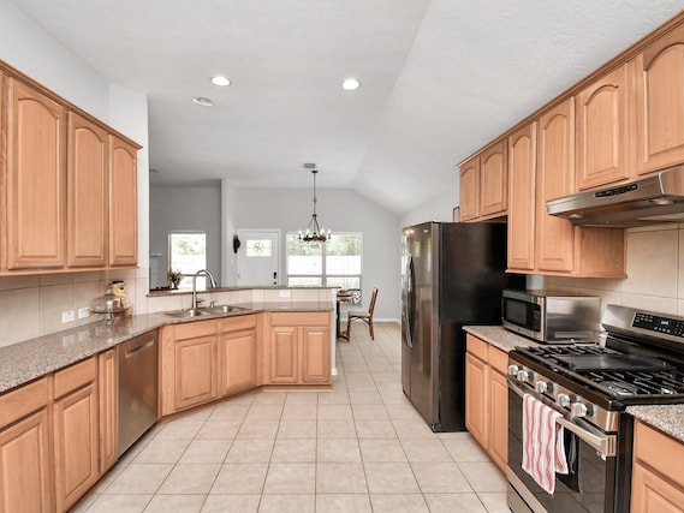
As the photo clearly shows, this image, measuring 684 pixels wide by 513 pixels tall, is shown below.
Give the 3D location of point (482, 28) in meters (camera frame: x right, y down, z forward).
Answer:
(0.81, -1.32, 2.13)

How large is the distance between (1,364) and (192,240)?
5.99 meters

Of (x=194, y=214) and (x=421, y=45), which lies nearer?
(x=421, y=45)

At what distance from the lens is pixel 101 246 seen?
8.32 feet

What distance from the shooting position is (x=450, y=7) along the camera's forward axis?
2.11m

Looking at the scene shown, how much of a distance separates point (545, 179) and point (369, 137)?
2.68 m

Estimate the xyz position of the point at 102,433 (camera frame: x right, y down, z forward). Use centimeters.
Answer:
(-147, 109, 215)

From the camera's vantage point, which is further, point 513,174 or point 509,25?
point 513,174

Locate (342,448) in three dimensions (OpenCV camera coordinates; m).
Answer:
(0.00, 1.43, 2.69)

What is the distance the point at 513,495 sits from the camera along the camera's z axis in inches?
80.6

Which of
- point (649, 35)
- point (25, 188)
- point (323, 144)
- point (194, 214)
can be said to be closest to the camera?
point (649, 35)

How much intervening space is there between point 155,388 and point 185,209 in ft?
17.4

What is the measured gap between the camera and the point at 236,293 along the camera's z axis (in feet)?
13.2

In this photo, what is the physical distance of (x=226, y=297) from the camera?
3.93m

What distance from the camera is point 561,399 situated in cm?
163

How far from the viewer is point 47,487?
5.51 feet

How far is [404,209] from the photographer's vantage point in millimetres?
7233

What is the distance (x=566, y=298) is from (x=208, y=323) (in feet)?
9.18

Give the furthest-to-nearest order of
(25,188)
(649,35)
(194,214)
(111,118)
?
(194,214) > (111,118) > (25,188) > (649,35)

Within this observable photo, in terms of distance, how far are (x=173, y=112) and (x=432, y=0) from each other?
2797mm

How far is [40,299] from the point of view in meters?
2.33

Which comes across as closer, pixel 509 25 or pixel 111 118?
pixel 509 25

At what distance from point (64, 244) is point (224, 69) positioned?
5.85 feet
